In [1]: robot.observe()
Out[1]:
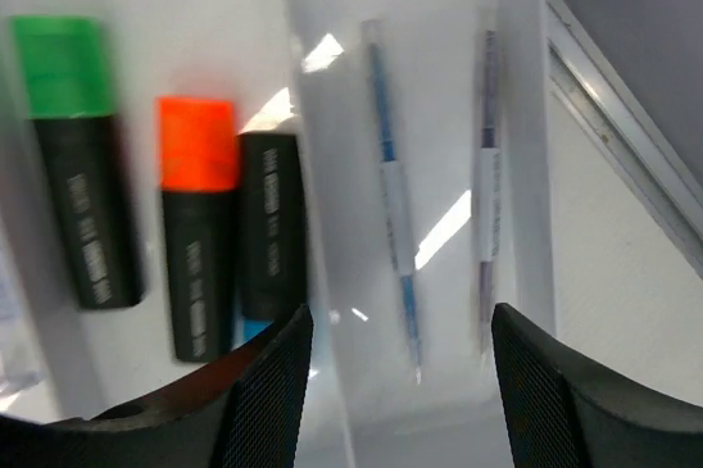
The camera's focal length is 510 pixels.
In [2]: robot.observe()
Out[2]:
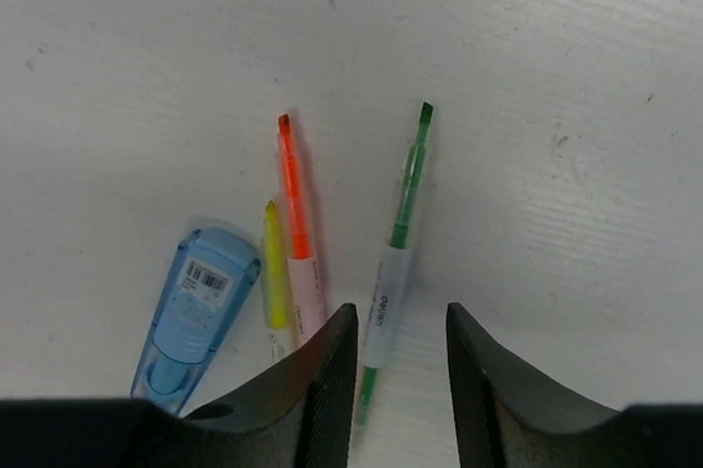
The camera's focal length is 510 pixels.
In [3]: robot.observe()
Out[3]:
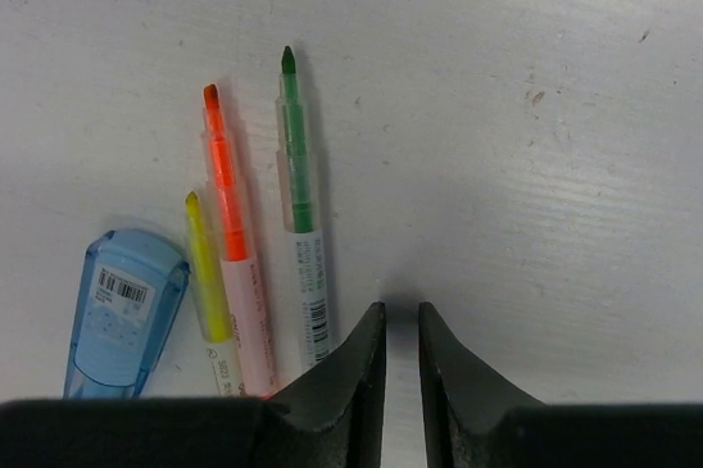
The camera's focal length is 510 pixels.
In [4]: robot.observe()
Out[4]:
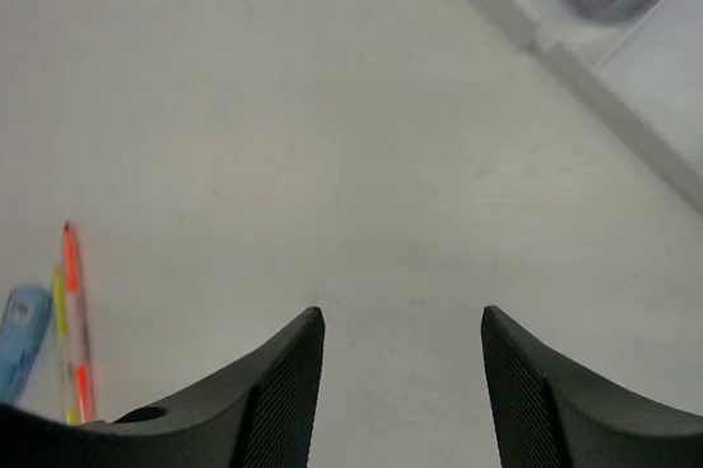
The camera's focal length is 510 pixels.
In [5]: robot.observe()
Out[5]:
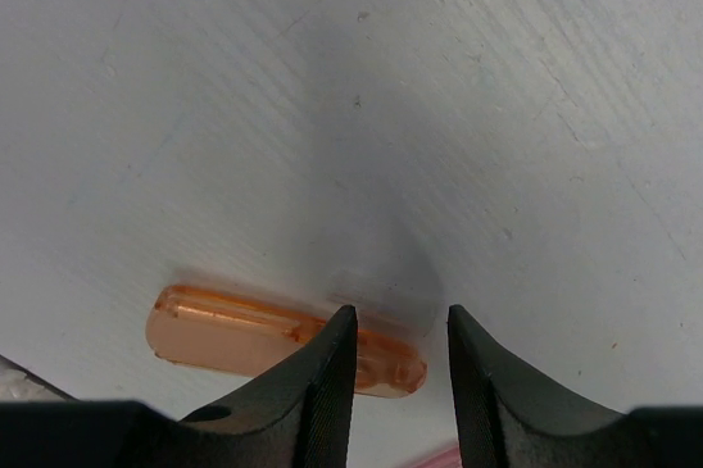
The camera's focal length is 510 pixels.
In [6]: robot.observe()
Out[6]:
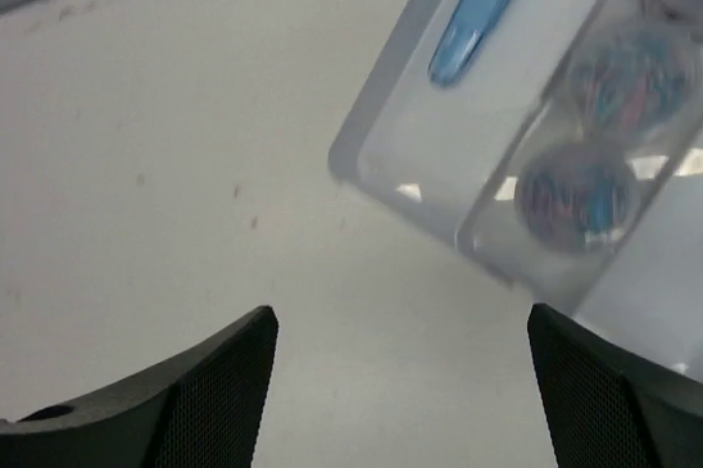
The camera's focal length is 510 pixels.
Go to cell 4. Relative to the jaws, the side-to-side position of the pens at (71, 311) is 0.22 m to the left.
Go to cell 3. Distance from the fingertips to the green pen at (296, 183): 0.05 m.
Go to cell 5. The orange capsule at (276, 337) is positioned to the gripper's left.
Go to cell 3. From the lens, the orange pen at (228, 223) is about 0.13 m away.
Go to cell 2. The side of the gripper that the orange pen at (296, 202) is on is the left.
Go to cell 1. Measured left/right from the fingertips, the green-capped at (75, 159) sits 0.12 m to the left.
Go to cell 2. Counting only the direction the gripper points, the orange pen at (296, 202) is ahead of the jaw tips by 0.03 m.
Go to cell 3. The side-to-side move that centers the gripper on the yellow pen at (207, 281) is 0.06 m to the left.
